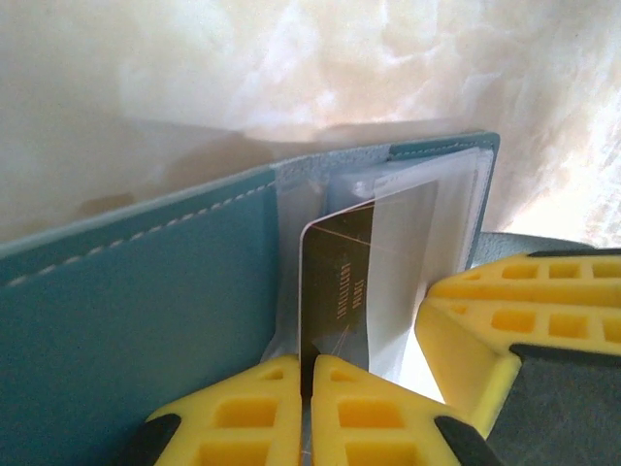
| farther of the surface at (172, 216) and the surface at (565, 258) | the surface at (565, 258) |
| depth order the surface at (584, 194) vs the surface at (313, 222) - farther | the surface at (584, 194) |
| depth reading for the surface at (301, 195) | 3.5 in |
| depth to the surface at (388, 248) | 4.0 in |
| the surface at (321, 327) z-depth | 3.6 in |
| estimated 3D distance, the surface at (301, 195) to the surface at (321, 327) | 1.2 in |
